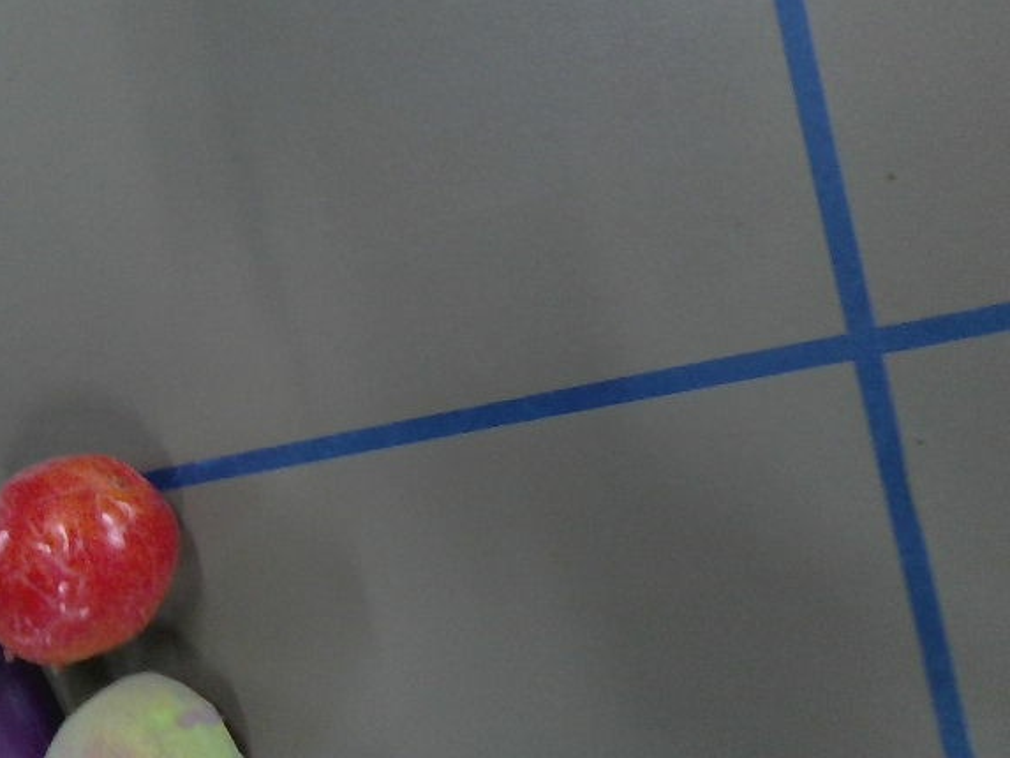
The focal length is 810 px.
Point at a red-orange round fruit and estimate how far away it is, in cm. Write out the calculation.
Position in the image: (71, 556)
Opposite edges: (2, 490), (141, 630)
Apparent size = √((141 - 2)² + (630 - 490)²) = 197 px
True size ≈ 7.6 cm
Depth = focal length × true size / apparent size = 810 × 7.6 / 197 = 31.2 cm
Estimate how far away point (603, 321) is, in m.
0.32
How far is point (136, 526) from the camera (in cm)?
31.4
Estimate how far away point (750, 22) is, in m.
0.30
